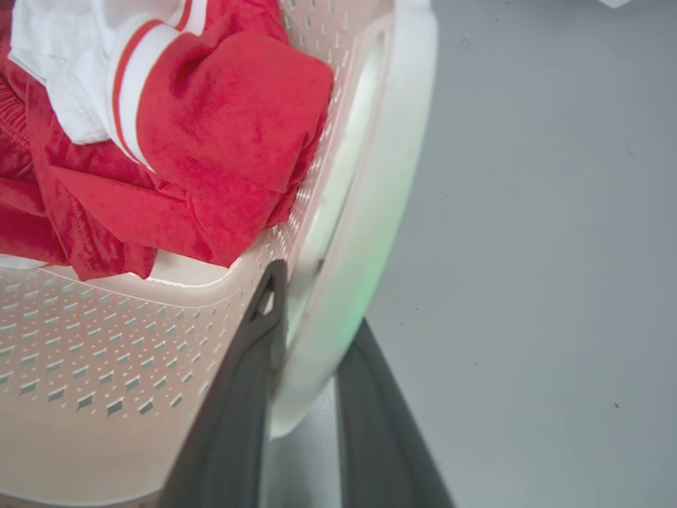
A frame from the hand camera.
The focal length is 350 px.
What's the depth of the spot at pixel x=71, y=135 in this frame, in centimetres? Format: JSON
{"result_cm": 15.6}
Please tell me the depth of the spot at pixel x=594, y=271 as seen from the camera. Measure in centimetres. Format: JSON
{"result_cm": 37.8}
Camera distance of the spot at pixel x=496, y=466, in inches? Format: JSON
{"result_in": 15.4}
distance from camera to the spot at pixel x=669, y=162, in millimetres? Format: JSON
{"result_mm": 371}
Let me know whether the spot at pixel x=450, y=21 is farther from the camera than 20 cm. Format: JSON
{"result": true}
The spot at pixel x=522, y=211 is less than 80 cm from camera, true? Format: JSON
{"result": true}
